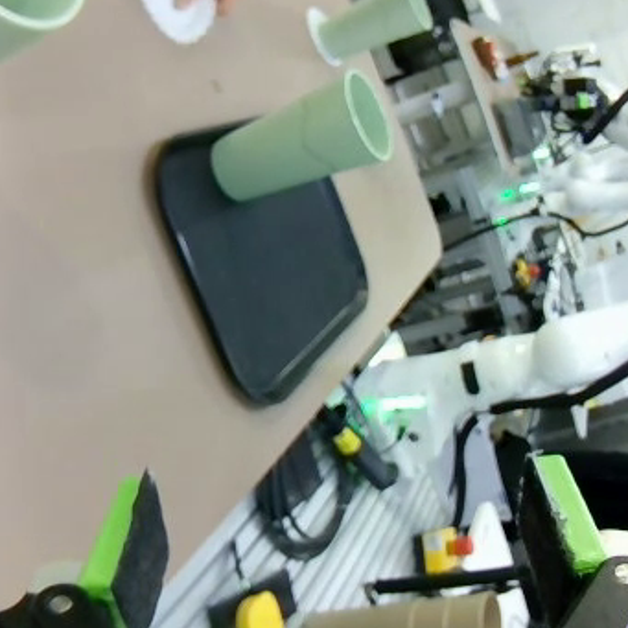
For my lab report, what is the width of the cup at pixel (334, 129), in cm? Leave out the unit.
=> 7.1
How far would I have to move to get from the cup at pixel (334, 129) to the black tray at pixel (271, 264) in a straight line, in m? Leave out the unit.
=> 0.184
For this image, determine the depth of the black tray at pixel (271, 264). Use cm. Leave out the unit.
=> 69.3
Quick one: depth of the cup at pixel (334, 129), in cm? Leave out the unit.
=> 56.3
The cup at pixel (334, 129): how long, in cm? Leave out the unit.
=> 17.3
